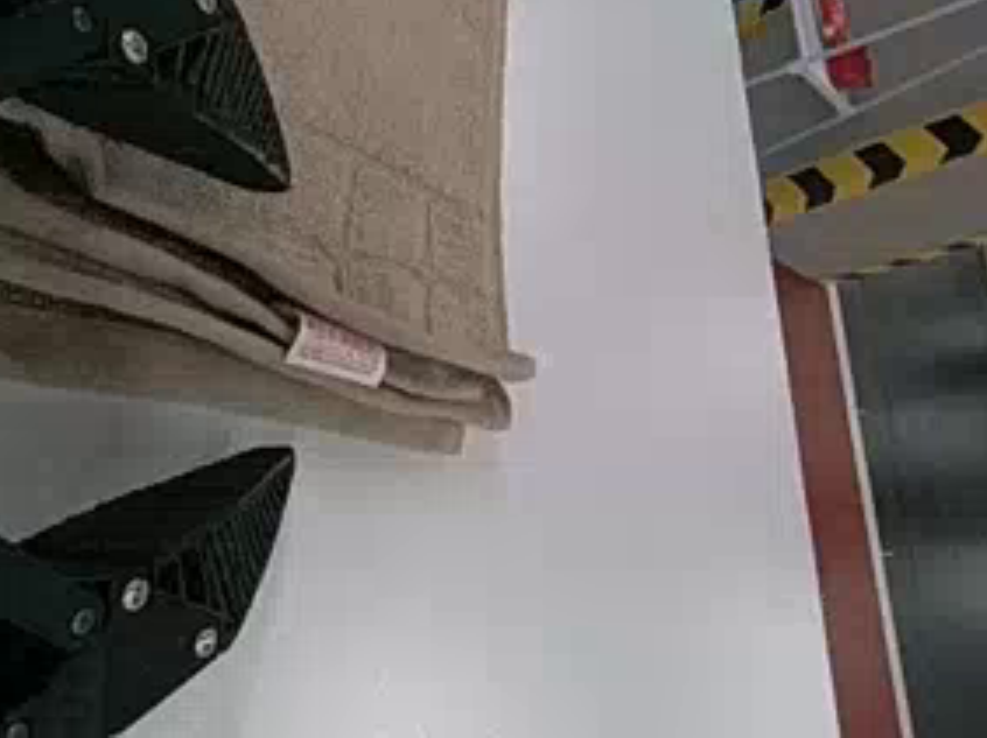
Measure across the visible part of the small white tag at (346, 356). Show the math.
Physical size ≈ 2.7 cm
Endpoints: (296, 338), (381, 369)
Apparent size = sqrt((381 - 296)^2 + (369 - 338)^2) = 90 px
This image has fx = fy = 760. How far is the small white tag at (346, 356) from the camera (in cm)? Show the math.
Distance from the camera = focal length * physical size / apparent size = 760 * 2.7 / 90 = 22.8 cm
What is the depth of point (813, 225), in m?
2.339
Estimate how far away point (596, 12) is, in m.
0.394
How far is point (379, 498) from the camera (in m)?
0.230
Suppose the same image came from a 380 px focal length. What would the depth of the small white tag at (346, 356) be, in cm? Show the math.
Distance from the camera = focal length * physical size / apparent size = 380 * 2.7 / 90 = 11.4 cm
